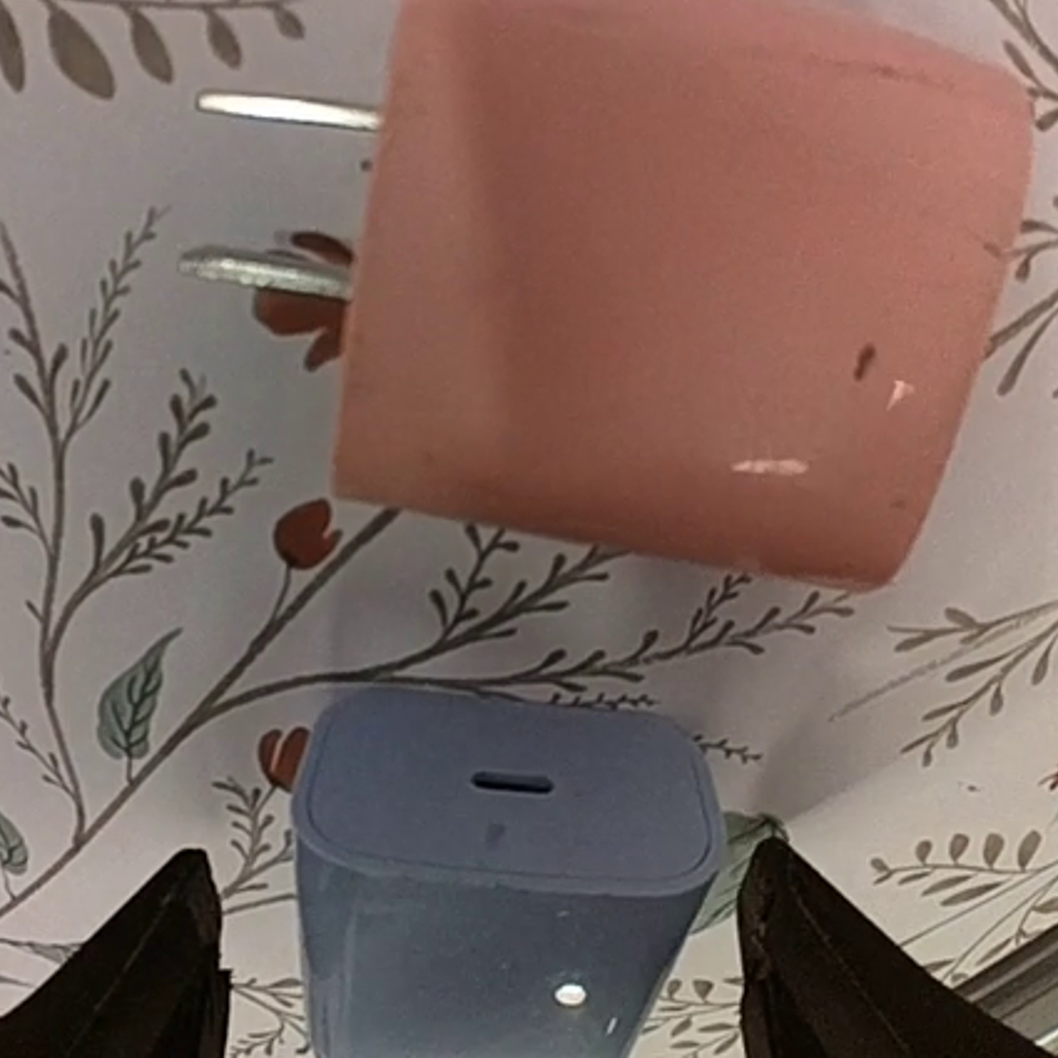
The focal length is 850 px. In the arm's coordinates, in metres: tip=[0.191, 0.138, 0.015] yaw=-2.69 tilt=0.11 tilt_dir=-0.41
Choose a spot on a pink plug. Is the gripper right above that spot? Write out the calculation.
Pink plug: pixel (695, 217)
Where the gripper would land: (479, 893)
Offset right in the image ≈ 0.016 m
Offset up in the image ≈ 0.078 m
Image right, in the arm's axes = (cos(yaw), sin(yaw)) = (cos(-2.69), sin(-2.69)) = (-0.900, -0.436)
Image up, in the arm's axes = (-sin(yaw), cos(yaw)) = (0.436, -0.900)
Move = offset right × image right + offset up × image up = 0.016 × (-0.900, -0.436) + 0.078 × (0.436, -0.900) = (0.020, -0.077) m
Target = tip + move = (0.191, 0.138) + (0.020, -0.077) = (0.211, 0.061) m
Distance to move = √(0.020² + (-0.077)²) = 0.080 m
Lined up (within 0.02 m)? 0.080 ≥ 0.02, so no
